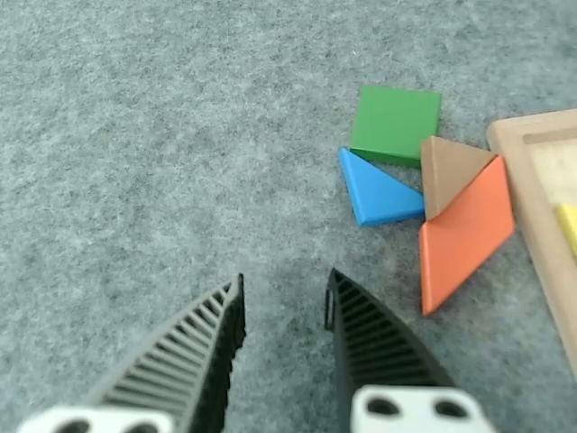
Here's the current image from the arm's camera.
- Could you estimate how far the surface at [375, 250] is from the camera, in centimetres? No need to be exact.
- Approximately 16 centimetres.
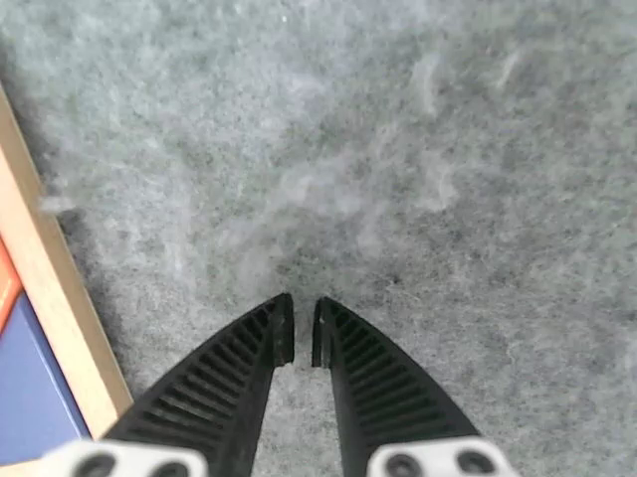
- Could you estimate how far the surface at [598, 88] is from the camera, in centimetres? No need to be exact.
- Approximately 11 centimetres.
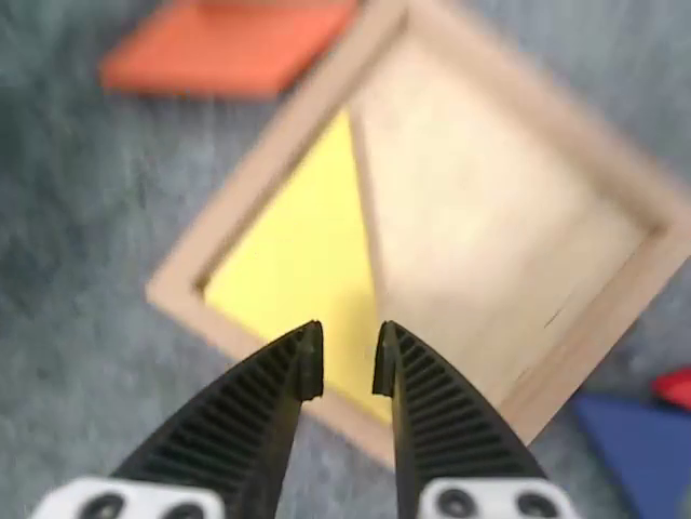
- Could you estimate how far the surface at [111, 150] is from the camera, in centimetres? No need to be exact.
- Approximately 15 centimetres.
